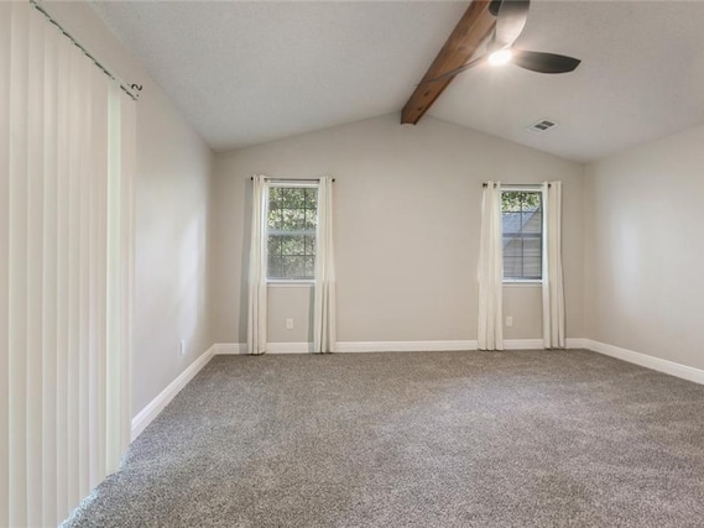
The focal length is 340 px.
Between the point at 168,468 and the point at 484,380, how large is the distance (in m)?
2.52

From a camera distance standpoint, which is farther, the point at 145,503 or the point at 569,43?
the point at 569,43

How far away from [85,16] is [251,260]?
2498 millimetres

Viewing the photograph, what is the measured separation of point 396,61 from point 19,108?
8.36 feet

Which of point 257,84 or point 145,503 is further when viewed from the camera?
point 257,84

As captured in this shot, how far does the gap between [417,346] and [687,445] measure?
2.36 meters

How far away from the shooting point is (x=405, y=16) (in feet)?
7.53

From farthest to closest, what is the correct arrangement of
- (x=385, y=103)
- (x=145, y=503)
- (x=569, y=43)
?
(x=385, y=103) → (x=569, y=43) → (x=145, y=503)

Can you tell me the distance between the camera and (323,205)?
389cm

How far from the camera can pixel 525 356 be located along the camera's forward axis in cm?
387

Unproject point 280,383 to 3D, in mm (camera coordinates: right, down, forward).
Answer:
(-615, 1020, 2909)

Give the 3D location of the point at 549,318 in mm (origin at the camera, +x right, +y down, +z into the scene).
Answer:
(2348, 649, 4192)

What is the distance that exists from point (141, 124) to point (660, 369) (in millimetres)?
4872

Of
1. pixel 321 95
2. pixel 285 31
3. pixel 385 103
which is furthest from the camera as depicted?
pixel 385 103

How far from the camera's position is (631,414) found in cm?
242

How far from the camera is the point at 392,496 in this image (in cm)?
151

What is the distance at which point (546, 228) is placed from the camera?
423 cm

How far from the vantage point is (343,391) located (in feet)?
9.08

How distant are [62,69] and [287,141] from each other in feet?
9.03

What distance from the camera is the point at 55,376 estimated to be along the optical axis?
126 cm

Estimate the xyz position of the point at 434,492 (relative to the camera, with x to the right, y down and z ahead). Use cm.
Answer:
(36, 102, 155)

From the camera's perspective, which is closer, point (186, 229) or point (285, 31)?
point (285, 31)

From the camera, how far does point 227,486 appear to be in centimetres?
155
